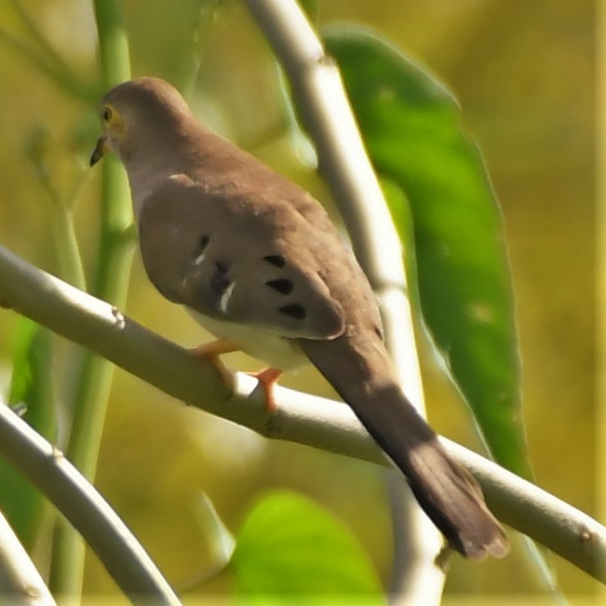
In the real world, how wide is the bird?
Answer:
about 0.047 m
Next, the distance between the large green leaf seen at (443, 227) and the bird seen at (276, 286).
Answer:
about 0.065 m
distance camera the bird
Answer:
about 0.489 m
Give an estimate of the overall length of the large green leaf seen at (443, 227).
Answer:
about 0.127 m
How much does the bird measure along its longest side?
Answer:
about 0.155 m
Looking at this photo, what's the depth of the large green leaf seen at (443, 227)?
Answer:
about 0.532 m
